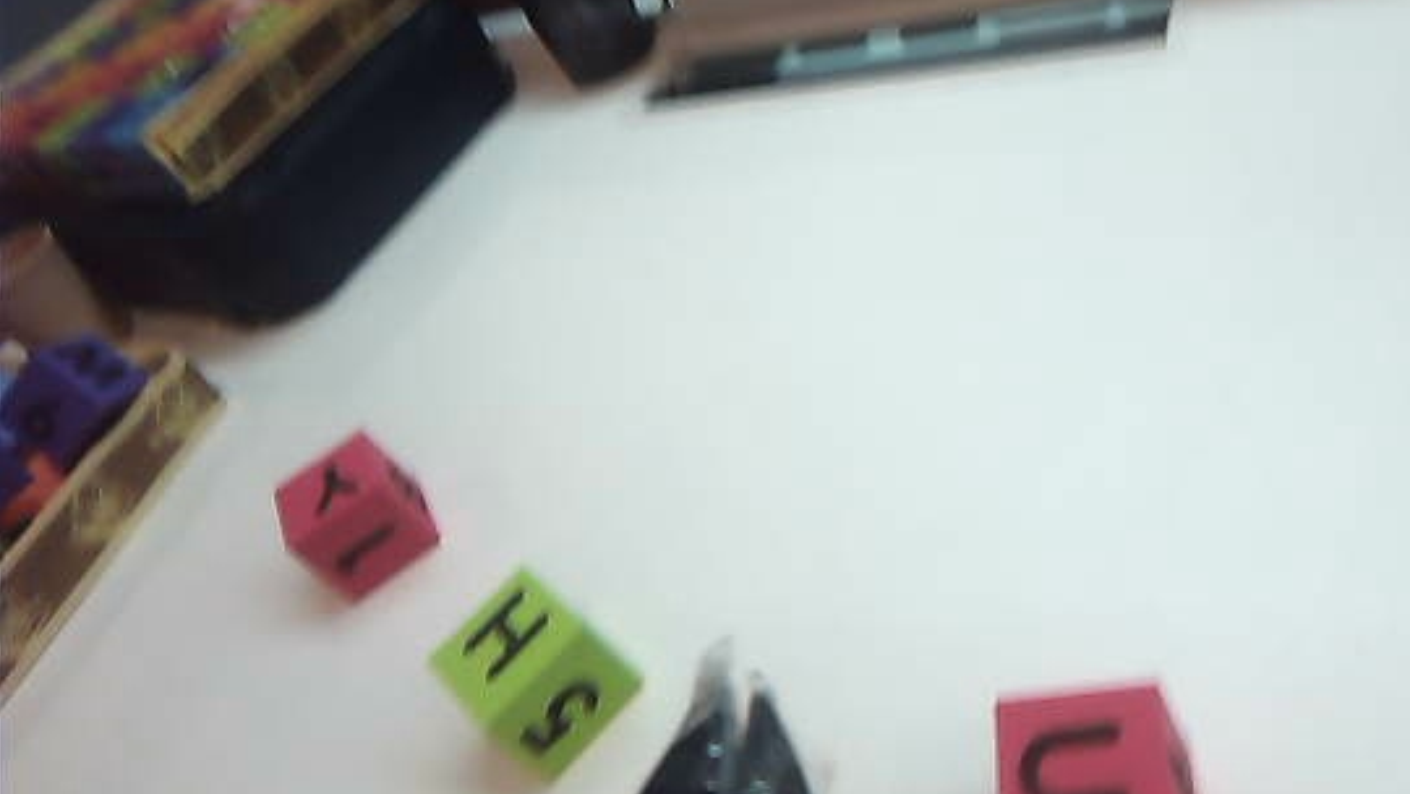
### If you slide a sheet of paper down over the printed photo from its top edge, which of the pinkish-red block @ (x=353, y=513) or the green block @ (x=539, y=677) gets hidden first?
the pinkish-red block

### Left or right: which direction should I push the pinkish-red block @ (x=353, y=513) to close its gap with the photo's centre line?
right

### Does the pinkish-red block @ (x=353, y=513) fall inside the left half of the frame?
yes

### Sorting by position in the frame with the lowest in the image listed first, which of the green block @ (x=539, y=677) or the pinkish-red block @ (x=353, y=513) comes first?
the green block

